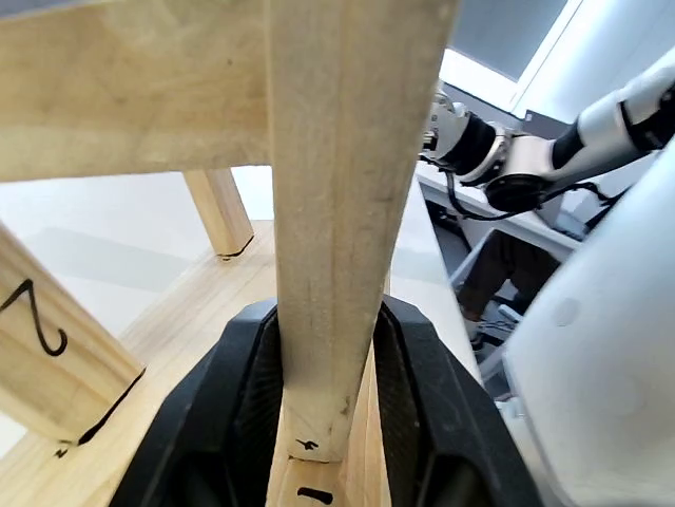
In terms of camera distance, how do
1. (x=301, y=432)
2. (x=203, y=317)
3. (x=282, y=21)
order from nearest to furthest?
(x=282, y=21) < (x=301, y=432) < (x=203, y=317)

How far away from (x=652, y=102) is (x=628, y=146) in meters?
0.041

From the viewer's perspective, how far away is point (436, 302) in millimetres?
344

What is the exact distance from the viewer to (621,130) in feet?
1.023

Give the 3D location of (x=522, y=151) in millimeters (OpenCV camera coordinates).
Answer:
(220, -148, 381)

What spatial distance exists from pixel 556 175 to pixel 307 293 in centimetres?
40.9

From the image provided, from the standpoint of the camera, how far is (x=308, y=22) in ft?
0.165

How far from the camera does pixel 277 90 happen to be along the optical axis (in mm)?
56

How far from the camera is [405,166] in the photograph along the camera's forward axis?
58 millimetres

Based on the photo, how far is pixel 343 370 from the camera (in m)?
0.088

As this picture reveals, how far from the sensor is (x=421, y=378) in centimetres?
6.1

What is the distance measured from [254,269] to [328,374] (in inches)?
6.01

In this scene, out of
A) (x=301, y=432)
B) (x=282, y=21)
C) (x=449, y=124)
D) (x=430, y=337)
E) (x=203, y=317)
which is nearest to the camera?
(x=282, y=21)

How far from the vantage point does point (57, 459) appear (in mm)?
114

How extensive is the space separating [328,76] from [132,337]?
7.08 inches

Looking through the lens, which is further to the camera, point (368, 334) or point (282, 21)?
point (368, 334)

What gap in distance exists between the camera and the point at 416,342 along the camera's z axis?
2.72 inches

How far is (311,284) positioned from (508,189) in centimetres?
40.4

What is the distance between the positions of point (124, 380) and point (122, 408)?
0.41 inches

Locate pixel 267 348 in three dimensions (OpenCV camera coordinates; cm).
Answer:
(-1.6, 1.6, 7.3)

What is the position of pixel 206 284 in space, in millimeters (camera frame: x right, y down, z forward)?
(-90, 6, 220)

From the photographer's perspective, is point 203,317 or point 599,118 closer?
point 203,317
